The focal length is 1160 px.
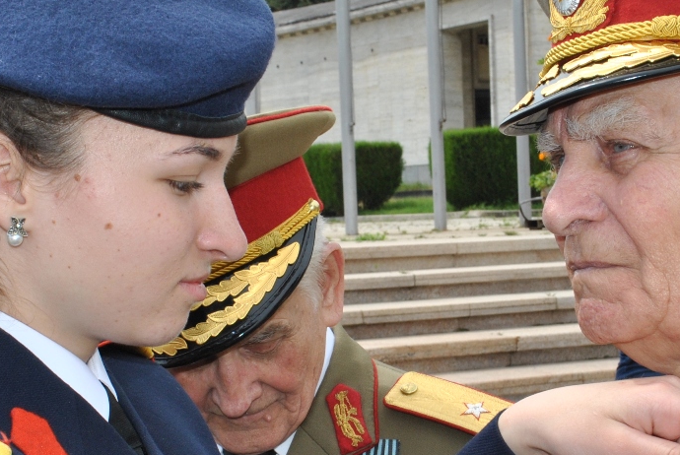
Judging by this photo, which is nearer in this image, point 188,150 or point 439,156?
point 188,150

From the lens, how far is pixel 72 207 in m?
1.46

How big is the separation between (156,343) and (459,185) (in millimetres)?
20349

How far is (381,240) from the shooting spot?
1013 cm

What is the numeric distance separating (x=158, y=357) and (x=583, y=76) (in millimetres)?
1397

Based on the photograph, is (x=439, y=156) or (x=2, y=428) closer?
(x=2, y=428)

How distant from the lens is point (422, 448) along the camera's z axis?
301 centimetres

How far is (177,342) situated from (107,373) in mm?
921

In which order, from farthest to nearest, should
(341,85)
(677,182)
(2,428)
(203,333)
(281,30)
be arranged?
1. (281,30)
2. (341,85)
3. (203,333)
4. (677,182)
5. (2,428)

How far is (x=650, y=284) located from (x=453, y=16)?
2857cm

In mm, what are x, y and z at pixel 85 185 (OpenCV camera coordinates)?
(-317, -51, 1462)

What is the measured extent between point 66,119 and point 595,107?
3.03 ft

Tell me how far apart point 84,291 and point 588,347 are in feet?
24.4

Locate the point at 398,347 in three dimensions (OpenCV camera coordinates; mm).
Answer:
(395, 806, 7789)

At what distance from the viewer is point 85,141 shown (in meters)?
1.46

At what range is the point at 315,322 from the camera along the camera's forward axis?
3.06m

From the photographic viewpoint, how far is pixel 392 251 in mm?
9388

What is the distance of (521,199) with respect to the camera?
11583 millimetres

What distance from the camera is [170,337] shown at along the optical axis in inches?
62.5

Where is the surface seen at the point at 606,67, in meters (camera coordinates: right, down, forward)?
(0.43, -0.26, 1.92)

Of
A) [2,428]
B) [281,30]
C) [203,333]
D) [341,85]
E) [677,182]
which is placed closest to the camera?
[2,428]

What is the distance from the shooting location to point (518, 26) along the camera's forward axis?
10933mm

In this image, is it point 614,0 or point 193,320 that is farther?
point 193,320
